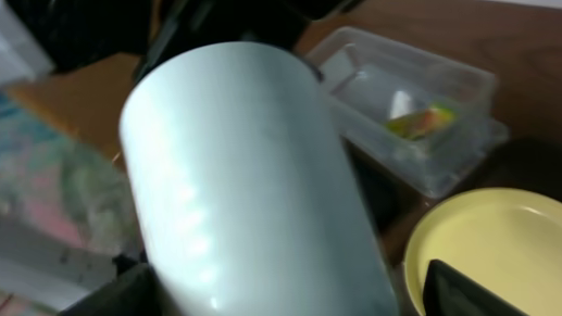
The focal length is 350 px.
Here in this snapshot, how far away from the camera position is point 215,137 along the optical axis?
0.090 m

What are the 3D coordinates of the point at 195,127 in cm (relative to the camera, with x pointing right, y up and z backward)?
(-2.2, 0.8, -9.1)

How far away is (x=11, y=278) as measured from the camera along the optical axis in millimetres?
345

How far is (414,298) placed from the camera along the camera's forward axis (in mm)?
373

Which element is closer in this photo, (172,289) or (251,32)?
(172,289)

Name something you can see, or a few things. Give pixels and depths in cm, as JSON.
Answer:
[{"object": "snack wrapper", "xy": [422, 119], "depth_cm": 50.8}]

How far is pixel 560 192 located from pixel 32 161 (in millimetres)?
1224

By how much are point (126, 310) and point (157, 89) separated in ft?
0.187

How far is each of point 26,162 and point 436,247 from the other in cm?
112.0

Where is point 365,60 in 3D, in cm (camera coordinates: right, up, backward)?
(15.1, 17.4, -62.9)

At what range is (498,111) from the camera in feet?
1.581

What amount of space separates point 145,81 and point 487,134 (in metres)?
0.463

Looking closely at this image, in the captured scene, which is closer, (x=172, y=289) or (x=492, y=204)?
(x=172, y=289)

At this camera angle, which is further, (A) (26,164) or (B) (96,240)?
(A) (26,164)

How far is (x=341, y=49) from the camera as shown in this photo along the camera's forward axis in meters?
0.639

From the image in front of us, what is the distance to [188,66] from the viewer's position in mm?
97

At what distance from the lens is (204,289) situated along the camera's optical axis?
0.260 feet

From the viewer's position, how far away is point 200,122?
3.60 inches
